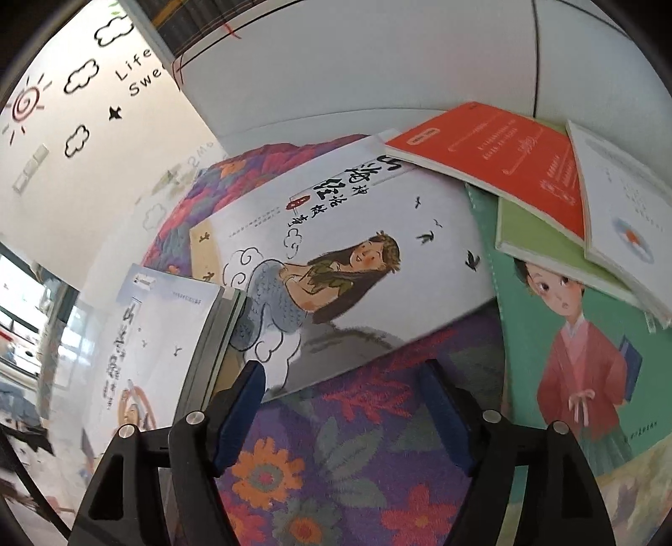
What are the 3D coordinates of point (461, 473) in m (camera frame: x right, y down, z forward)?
(0.051, 0.074, 0.080)

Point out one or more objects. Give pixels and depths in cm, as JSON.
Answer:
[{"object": "mermaid book", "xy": [357, 261], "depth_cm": 13.8}, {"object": "floral cloth", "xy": [336, 475], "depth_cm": 9.6}]

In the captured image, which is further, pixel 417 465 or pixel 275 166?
pixel 275 166

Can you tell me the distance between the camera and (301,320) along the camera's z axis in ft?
0.441

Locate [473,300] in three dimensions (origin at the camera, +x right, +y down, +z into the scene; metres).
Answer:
(0.062, 0.002, 0.108)

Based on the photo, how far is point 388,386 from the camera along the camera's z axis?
0.354 feet

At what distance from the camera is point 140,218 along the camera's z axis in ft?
1.135

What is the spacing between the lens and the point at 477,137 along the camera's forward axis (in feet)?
0.463

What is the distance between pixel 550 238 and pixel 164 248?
0.312m

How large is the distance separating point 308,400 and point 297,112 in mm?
346

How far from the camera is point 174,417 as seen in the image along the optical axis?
11.0 centimetres

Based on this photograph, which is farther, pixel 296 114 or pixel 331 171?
pixel 296 114

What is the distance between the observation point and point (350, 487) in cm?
9.2

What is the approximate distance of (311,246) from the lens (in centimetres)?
15.1

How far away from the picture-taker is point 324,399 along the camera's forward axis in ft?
0.375

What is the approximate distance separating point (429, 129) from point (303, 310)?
0.159m

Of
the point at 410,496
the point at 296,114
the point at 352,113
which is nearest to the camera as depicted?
the point at 410,496
